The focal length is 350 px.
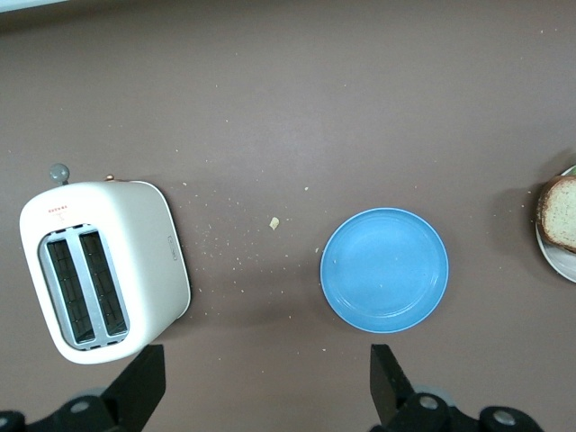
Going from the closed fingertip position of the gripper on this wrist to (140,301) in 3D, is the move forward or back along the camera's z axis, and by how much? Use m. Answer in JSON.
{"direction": "forward", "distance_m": 0.253}

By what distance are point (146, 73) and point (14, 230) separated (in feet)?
1.134

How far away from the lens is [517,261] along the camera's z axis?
0.555 m

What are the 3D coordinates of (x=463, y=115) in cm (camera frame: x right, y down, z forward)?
(26.9, -16.2, 53.9)

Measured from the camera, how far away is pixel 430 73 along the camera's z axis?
1.756 feet

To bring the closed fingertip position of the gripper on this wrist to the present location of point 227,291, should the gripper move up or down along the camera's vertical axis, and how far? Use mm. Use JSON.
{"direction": "down", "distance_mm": 56}

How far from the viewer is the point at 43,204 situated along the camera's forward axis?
0.407 meters

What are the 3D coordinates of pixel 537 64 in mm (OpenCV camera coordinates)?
(377, -238, 529)

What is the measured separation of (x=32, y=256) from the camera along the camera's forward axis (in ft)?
1.355

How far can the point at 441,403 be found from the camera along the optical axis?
101 millimetres

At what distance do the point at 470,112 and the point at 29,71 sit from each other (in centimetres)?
70.4

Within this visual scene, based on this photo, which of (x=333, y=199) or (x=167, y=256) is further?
(x=333, y=199)

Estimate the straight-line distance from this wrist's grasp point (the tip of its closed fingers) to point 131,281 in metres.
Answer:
0.307

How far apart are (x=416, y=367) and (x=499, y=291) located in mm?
184

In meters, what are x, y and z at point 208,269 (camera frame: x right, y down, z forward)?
(-0.136, 0.082, 0.575)

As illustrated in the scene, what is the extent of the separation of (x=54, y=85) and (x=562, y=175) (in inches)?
32.22

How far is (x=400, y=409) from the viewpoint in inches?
4.04

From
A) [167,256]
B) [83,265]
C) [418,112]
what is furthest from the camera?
[418,112]

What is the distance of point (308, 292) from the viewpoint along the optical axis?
1.877 feet

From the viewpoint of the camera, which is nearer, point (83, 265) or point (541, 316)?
point (83, 265)

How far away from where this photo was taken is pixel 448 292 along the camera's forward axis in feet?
1.850

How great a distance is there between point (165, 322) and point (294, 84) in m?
0.401

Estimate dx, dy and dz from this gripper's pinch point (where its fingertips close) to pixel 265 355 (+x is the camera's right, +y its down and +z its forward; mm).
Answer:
(-32, 166, 420)

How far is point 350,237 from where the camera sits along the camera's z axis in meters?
0.554

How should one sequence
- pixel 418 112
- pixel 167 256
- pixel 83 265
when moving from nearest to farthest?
pixel 83 265 < pixel 167 256 < pixel 418 112

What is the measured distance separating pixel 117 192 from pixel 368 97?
0.387 metres
